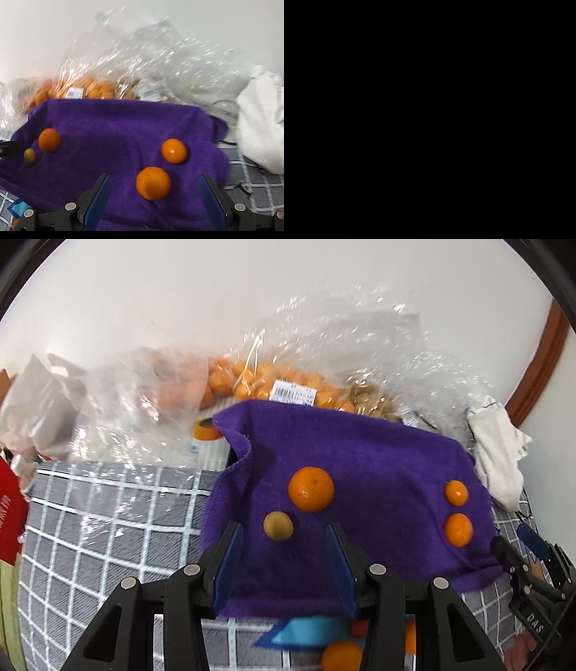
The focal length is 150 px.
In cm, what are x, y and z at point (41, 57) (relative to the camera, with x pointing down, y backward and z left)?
(-19.6, -39.7, 32.2)

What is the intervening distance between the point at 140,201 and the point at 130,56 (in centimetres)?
29.8

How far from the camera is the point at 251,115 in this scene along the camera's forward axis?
0.207m

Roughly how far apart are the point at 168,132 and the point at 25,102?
0.345 metres

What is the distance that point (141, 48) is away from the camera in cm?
33.3

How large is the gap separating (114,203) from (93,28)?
0.390m

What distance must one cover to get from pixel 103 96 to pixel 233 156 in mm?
276

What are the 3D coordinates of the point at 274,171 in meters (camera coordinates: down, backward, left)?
(0.078, -0.158, -0.199)

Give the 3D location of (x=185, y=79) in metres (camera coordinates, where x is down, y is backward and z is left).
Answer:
(-0.080, -0.322, -0.092)

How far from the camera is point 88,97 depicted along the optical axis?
1.056ft

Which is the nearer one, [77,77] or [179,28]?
[179,28]

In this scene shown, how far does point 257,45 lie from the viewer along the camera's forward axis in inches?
11.67

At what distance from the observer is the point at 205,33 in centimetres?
31.6

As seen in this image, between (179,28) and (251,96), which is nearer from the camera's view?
(251,96)

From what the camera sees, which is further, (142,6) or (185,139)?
(142,6)

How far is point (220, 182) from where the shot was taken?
0.153m

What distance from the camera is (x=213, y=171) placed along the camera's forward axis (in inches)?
6.10

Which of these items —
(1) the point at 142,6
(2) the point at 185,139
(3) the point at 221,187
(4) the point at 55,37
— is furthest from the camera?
(4) the point at 55,37

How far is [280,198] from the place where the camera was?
133mm

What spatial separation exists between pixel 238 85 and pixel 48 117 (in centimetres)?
43.1

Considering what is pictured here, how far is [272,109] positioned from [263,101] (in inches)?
0.81

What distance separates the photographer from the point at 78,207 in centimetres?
6.7

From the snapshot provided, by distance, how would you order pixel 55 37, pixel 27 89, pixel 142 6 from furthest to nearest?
pixel 55 37 > pixel 27 89 > pixel 142 6
